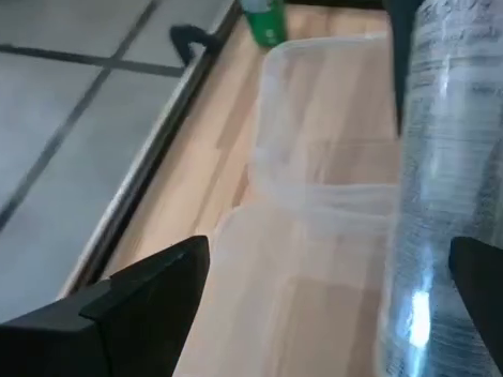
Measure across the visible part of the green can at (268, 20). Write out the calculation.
Actual size ≈ 5.8 cm
Edges: (248, 22), (285, 19)
Apparent size = √((285 − 248)² + (22 − 19)²) = 37 px
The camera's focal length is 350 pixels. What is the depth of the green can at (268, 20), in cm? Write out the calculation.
Distance = focal length × actual size / apparent size = 350 × 5.8 / 37 = 54.9 cm
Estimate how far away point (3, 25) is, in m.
2.32
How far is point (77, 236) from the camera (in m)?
1.49
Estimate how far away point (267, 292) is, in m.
0.40
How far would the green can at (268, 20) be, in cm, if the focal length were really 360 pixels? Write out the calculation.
Distance = focal length × actual size / apparent size = 360 × 5.8 / 37 = 56.4 cm
